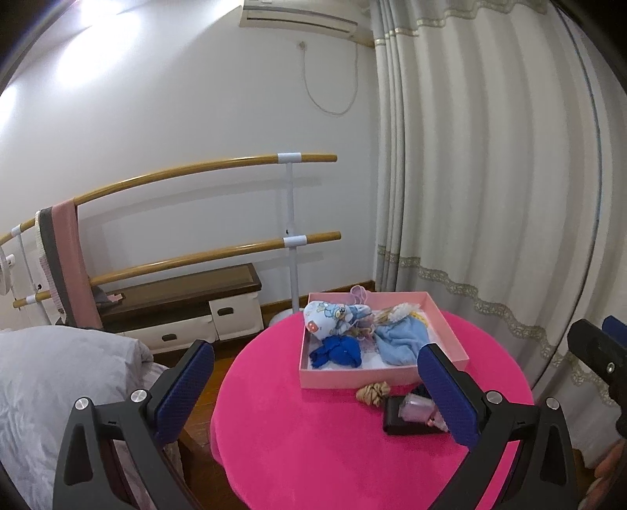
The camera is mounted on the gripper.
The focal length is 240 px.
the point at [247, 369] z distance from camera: 1.4 feet
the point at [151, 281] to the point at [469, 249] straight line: 6.5 feet
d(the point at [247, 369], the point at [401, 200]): 4.8 feet
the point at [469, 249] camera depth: 3.8 feet
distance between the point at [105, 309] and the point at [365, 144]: 7.1 feet
